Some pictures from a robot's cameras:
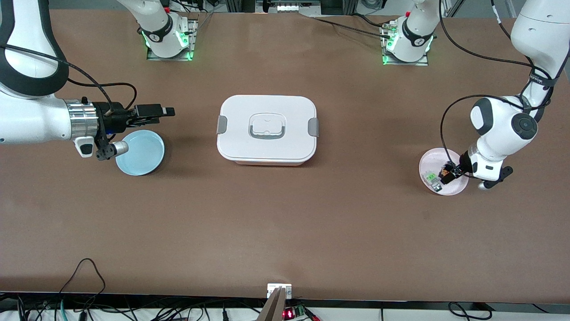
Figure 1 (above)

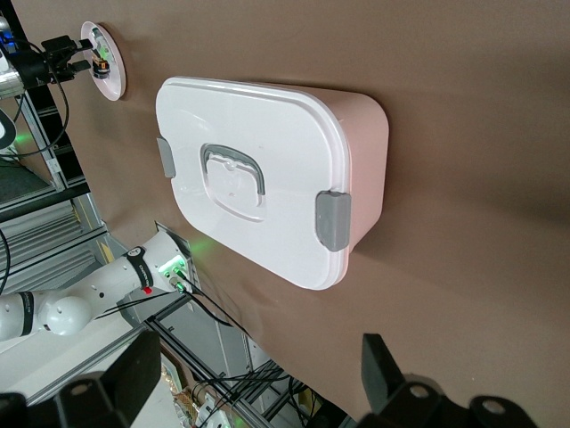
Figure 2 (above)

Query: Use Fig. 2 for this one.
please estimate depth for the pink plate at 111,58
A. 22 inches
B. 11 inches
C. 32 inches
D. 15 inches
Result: C. 32 inches
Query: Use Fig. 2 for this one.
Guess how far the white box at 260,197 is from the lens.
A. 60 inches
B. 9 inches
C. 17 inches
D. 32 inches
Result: C. 17 inches
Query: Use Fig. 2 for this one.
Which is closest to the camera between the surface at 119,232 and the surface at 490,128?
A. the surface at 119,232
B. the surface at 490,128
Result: B. the surface at 490,128
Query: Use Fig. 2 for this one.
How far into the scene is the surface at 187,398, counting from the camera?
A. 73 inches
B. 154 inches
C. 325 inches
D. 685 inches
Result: A. 73 inches
